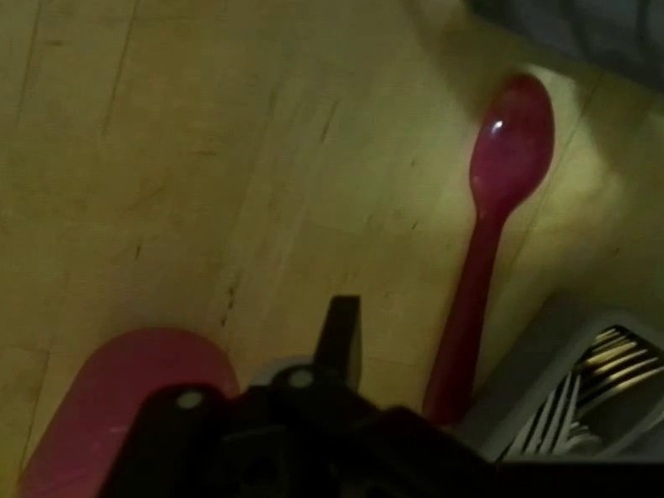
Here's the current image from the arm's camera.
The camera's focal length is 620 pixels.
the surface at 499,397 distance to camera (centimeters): 25.8
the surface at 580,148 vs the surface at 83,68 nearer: surface at 83,68
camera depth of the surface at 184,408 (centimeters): 10.8
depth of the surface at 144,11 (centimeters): 19.3
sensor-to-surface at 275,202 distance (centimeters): 22.7
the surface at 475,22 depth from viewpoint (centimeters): 21.0
